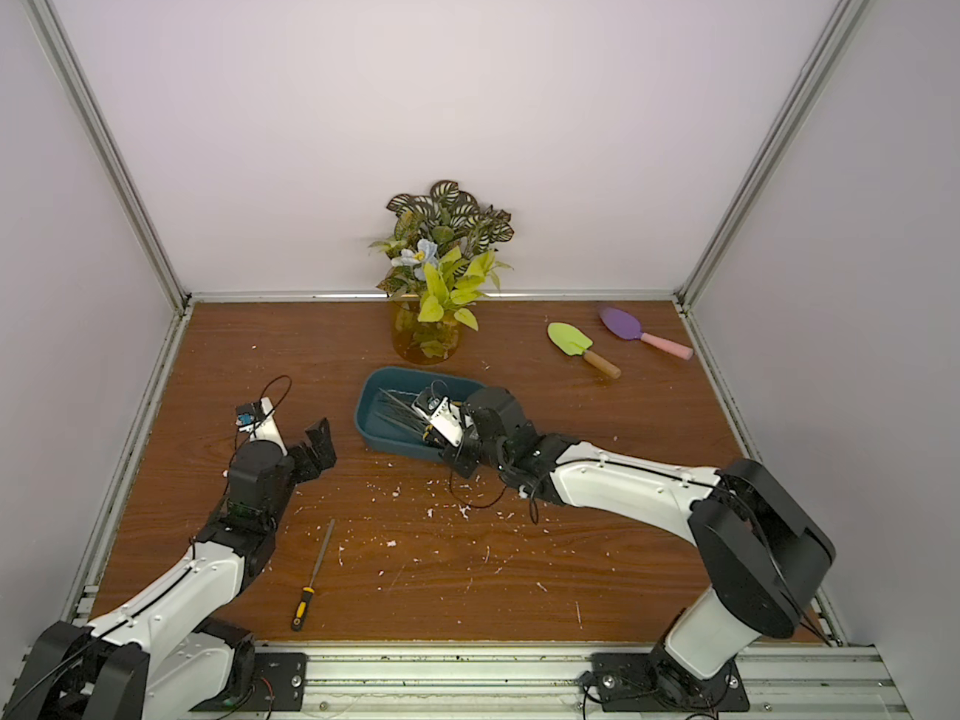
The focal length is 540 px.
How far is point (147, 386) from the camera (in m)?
1.155
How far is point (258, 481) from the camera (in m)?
0.649
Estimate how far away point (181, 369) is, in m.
1.125
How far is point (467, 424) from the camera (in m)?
0.801
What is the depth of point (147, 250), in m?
1.130
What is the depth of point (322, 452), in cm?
79.4
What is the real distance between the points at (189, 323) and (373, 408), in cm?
49.0
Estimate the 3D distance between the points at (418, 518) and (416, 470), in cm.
9.2
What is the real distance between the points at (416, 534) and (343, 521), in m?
0.124
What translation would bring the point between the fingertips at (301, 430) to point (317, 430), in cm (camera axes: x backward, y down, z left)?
8.8, -1.4, -4.0
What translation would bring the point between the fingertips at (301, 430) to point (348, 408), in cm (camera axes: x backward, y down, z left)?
-9.1, -2.7, -6.7
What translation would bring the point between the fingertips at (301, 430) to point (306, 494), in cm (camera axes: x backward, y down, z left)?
-5.5, 12.0, 0.3
